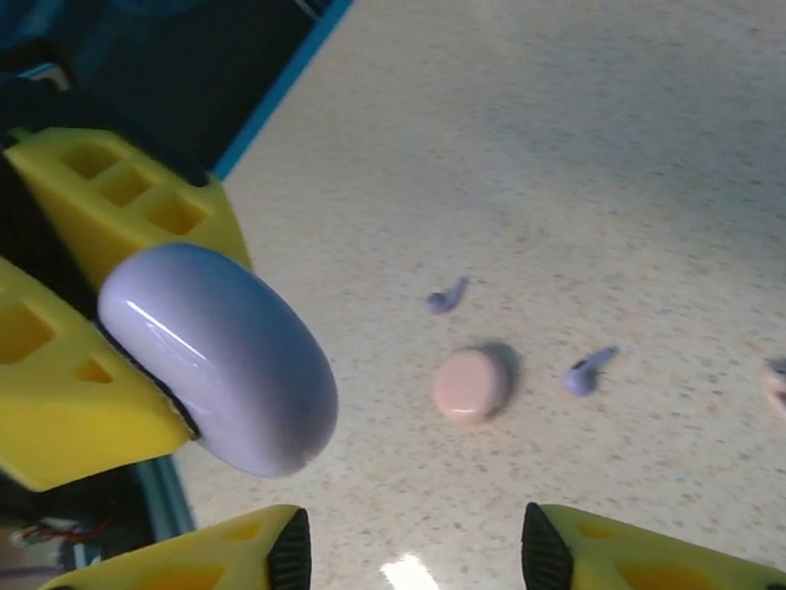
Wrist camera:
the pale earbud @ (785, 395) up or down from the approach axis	Down.
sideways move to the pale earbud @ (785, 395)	Right: 17 cm.
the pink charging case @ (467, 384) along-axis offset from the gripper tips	21 cm.
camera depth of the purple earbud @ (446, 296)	39 cm.
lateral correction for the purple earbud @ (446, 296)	Right.
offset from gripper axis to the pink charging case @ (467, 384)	Right: 3 cm; down: 10 cm.
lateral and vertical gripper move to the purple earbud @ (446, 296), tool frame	Right: 2 cm; down: 7 cm.
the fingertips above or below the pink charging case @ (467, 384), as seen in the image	Below.
